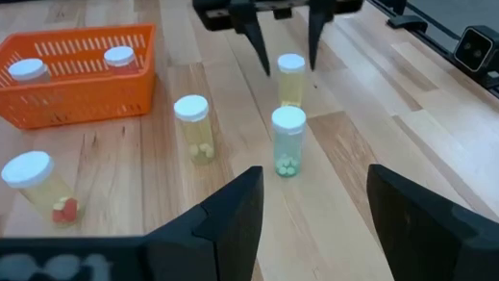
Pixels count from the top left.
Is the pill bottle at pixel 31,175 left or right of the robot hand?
From what I can see, left.
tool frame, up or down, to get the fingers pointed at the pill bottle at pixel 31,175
It's down.
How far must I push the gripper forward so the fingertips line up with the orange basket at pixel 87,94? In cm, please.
The orange basket at pixel 87,94 is 18.4 cm ahead.
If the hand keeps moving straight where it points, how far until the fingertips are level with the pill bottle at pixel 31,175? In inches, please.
Around 3.0 in to go.
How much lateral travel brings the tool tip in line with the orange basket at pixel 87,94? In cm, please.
It comes to 20.1 cm left.
